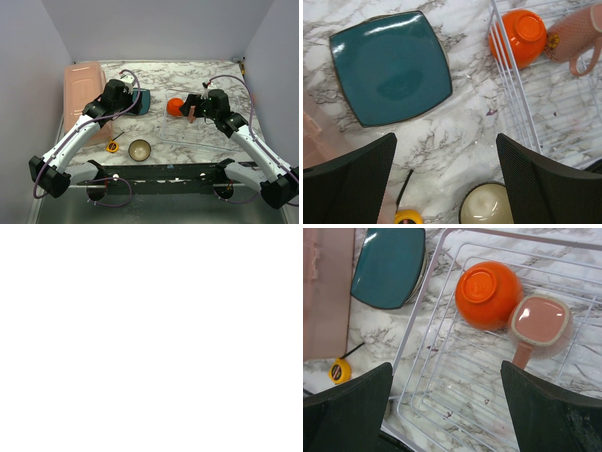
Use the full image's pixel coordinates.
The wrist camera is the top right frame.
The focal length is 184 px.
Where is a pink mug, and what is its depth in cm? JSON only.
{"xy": [579, 35], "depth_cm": 29.9}
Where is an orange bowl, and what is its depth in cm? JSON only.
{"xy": [518, 38], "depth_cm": 31.2}
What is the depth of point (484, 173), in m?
0.371
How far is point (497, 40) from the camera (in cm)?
32.6
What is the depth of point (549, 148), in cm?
39.5
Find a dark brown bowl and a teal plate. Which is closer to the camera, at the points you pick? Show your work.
Dark brown bowl: pixel (485, 208), depth ≈ 36.6 cm
Teal plate: pixel (391, 67), depth ≈ 32.4 cm
Compare the depths: 32.4 < 36.6
Answer: teal plate
